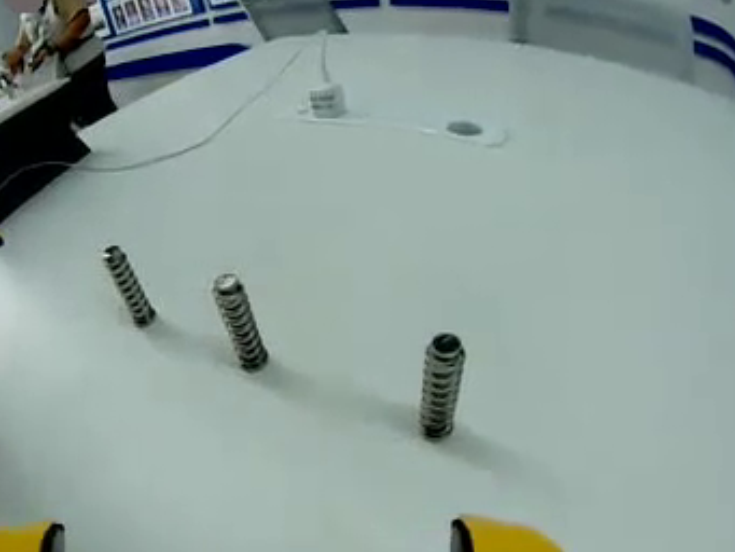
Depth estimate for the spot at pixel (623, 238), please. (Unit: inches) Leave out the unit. 12.2
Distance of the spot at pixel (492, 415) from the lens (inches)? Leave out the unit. 8.1
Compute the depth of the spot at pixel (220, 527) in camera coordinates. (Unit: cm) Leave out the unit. 16.5
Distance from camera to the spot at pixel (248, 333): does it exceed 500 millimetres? No
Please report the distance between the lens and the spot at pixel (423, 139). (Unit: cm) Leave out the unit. 46.2
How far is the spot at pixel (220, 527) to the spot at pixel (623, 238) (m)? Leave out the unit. 0.327
